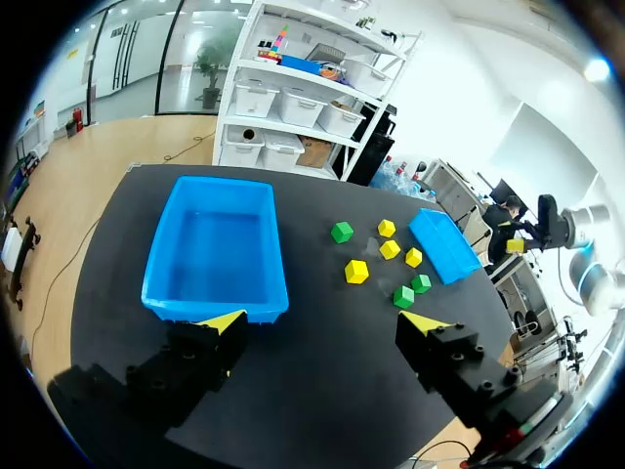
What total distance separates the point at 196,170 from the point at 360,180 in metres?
1.76

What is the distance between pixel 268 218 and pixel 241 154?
1282 mm

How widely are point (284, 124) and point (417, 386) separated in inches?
58.42

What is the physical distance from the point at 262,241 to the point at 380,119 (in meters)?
1.80

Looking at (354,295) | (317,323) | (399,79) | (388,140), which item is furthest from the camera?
(388,140)

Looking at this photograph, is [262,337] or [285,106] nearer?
[262,337]

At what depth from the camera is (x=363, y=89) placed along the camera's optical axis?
3.912 feet

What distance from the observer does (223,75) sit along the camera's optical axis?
1846mm

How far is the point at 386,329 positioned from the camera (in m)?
0.32

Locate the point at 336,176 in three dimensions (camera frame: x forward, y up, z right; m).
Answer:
(1.857, 0.584, 0.133)

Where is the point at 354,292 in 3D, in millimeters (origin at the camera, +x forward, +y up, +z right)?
(353, -95, 58)

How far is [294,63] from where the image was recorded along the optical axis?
3.070 feet

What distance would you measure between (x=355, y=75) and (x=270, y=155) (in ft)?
2.90

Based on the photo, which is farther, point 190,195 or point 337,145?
point 337,145

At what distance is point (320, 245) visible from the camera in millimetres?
398

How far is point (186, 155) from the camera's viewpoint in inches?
58.78

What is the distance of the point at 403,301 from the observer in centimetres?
35.4

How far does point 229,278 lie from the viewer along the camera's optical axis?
0.907ft

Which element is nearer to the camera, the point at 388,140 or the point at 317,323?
the point at 317,323

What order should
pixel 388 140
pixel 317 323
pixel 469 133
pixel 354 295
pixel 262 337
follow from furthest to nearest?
pixel 469 133, pixel 388 140, pixel 354 295, pixel 317 323, pixel 262 337

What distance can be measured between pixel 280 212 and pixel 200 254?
187 millimetres

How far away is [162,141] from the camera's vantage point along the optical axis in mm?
1504

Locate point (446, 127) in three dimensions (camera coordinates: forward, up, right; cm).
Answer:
(198.8, 142.3, 159.0)
